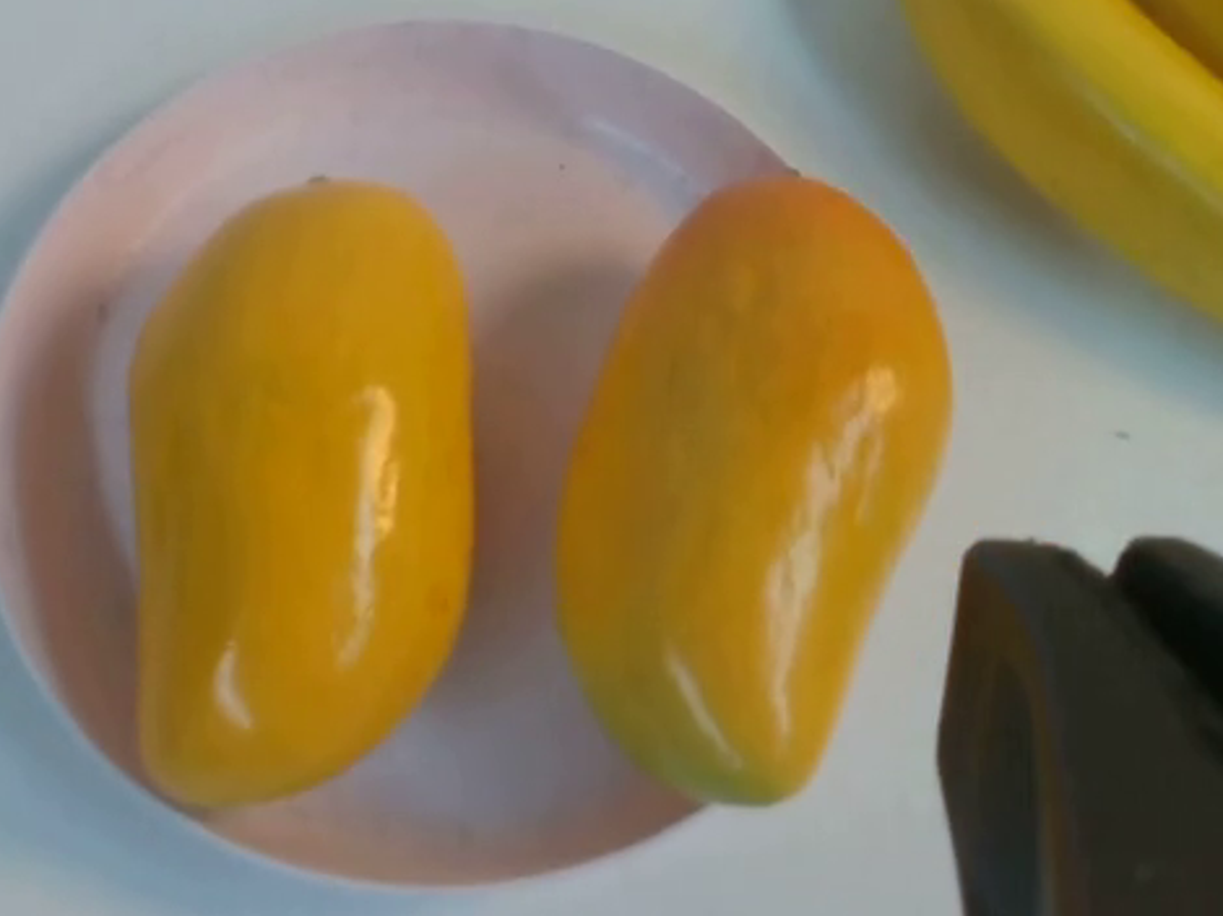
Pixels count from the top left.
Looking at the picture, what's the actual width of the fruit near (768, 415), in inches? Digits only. 2.4
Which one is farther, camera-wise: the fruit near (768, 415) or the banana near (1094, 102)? banana
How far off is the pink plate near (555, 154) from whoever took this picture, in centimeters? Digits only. 35.8
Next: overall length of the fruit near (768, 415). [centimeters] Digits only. 10.5
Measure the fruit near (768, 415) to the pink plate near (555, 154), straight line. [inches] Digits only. 4.5
